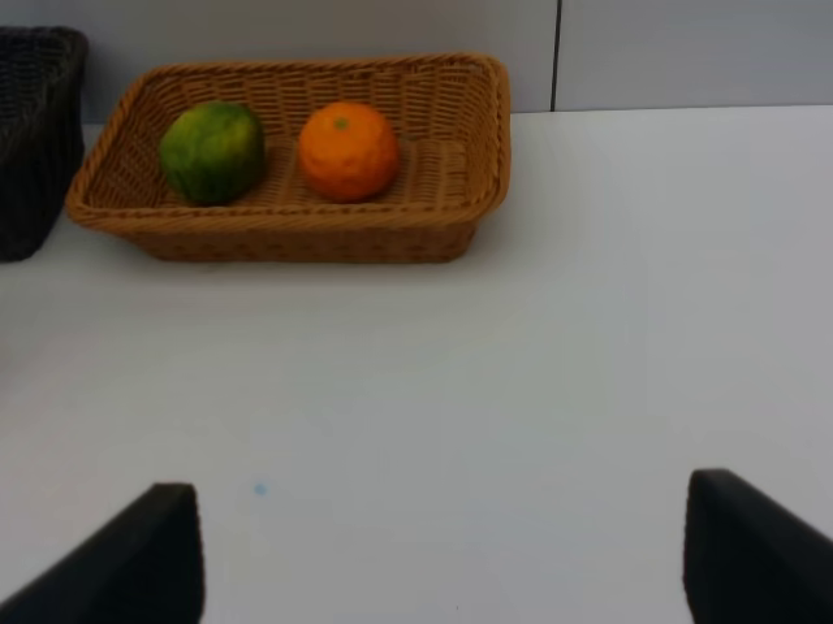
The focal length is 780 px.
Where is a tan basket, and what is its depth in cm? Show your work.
Pixel: (300, 233)
Endpoints: (83, 166), (511, 156)
Size in pixels = sqrt((511 - 83)^2 + (166 - 156)^2) = 428 px
Physical size: about 29.3 cm
Distance from the camera = focal length * physical size / size in pixels = 780 * 29.3 / 428 = 53.4 cm
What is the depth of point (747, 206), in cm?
56.7
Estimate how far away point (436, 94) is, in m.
0.62
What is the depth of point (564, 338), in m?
0.49
